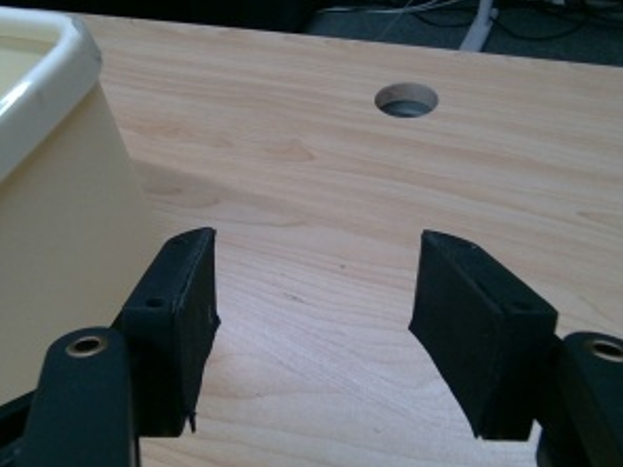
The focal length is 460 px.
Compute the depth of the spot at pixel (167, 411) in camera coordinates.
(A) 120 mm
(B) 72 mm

B

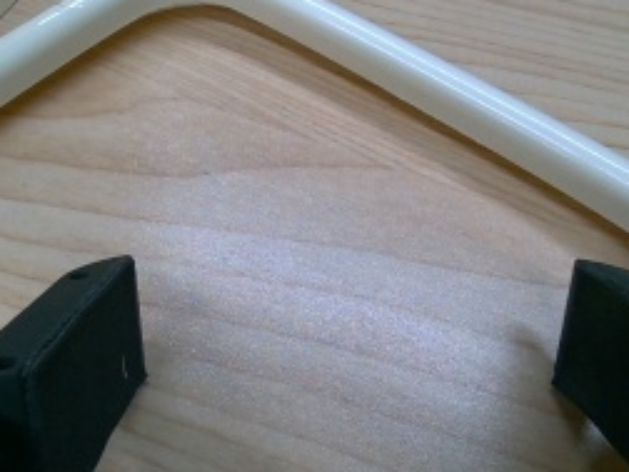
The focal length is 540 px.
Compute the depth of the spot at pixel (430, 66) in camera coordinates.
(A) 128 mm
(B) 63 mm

A

